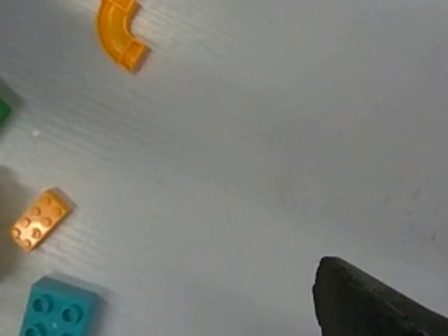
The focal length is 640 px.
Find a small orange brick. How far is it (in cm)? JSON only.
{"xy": [39, 221], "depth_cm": 33.1}
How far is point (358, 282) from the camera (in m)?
0.122
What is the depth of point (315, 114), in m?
0.312
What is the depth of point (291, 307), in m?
0.323
